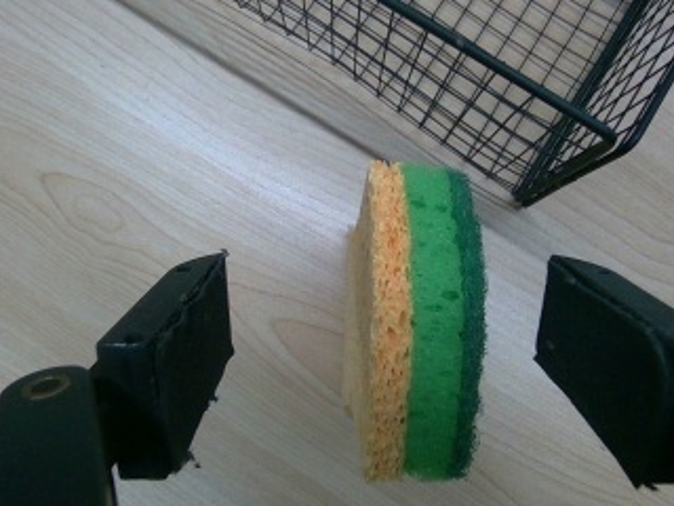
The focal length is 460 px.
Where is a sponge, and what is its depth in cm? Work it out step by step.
Pixel: (415, 300)
Edge pixels: (409, 472), (421, 167)
Apparent span = √((421 - 409)² + (472 - 167)²) = 305 px
True span ≈ 7.6 cm
Depth = focal length × true span / apparent span = 460 × 7.6 / 305 = 11.5 cm
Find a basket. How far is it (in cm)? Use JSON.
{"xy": [580, 68], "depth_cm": 22.3}
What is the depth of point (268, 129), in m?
0.217
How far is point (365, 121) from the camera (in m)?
0.218
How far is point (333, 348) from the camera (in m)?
0.201
